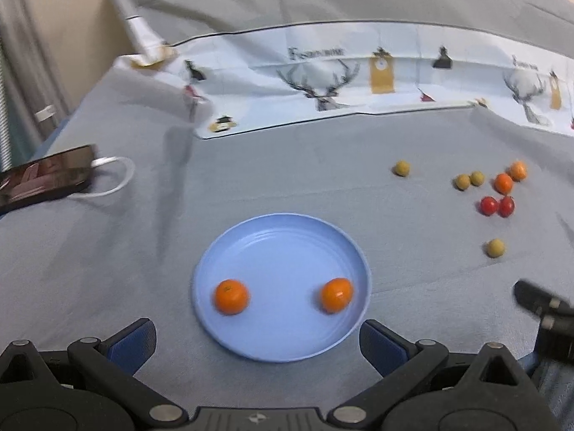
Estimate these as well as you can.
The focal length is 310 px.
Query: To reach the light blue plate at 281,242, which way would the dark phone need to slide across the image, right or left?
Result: right
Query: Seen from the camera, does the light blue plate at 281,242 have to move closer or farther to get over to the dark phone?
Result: closer
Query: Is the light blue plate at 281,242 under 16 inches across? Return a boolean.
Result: true
